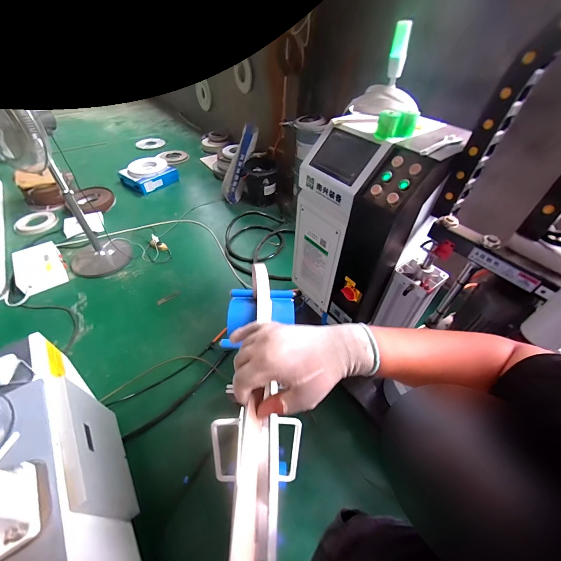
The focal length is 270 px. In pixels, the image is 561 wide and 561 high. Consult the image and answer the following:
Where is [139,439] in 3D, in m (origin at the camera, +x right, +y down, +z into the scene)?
(-0.601, 0.681, 1.161)

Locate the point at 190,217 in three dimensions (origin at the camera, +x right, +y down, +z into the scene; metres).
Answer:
(-0.863, -0.609, 2.622)

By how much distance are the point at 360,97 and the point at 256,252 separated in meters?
1.318

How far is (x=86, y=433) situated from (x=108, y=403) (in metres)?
0.357

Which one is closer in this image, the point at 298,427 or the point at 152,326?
the point at 298,427

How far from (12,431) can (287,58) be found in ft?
8.696

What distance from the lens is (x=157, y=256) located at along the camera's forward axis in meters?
2.160

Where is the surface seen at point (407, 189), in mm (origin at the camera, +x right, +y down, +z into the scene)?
(361, -258, 774)

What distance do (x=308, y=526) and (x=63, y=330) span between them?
1.698 meters

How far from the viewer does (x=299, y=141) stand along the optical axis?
7.097 ft

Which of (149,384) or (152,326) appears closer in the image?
(149,384)

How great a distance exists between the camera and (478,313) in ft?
2.746

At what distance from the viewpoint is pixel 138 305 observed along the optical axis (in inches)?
73.56

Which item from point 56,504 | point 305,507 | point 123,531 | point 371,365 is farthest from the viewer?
point 305,507

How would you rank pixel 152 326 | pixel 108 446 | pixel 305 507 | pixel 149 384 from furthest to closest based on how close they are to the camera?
pixel 152 326
pixel 149 384
pixel 305 507
pixel 108 446

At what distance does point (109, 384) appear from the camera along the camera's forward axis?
1.435 metres

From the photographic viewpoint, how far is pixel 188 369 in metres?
1.479

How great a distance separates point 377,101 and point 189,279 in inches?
63.97

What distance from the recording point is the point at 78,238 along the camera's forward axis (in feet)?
7.613

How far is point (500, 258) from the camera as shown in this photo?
0.767m

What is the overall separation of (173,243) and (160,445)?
152.0cm

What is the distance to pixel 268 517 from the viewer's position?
0.726m

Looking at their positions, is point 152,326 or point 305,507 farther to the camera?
point 152,326
